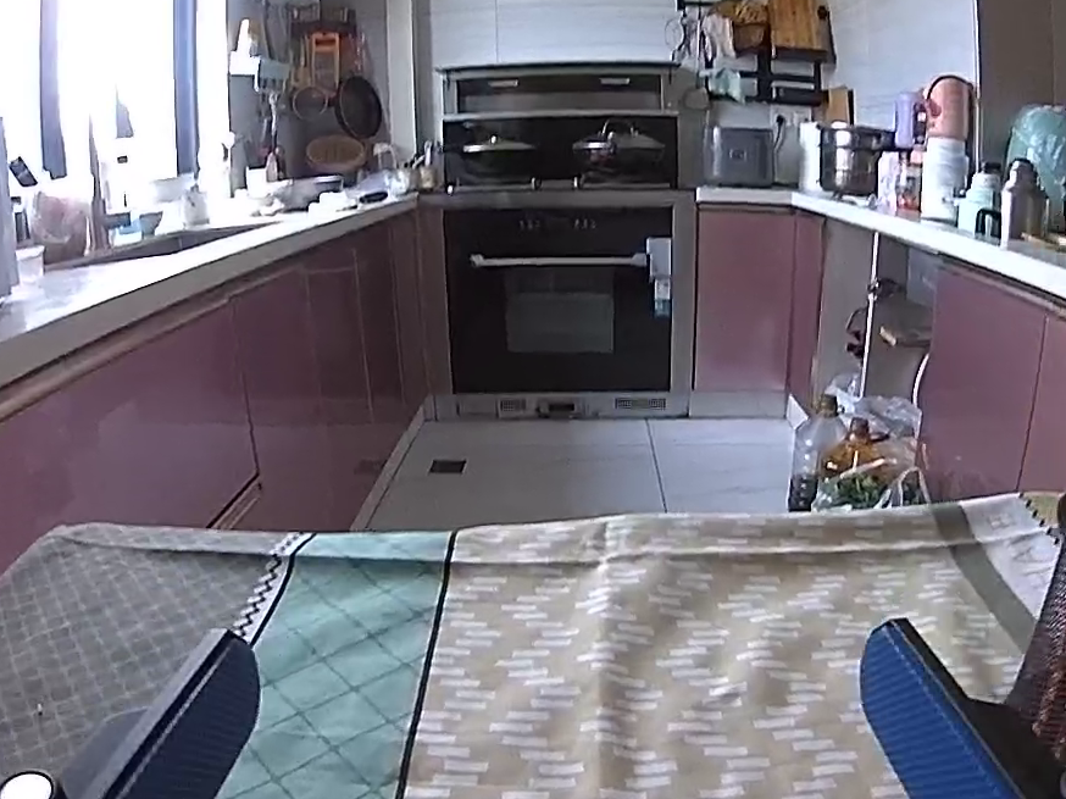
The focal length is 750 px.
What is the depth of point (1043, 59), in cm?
151.3
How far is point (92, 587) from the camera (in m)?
0.34
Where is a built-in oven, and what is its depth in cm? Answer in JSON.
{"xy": [562, 299], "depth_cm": 248.0}
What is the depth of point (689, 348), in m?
2.53
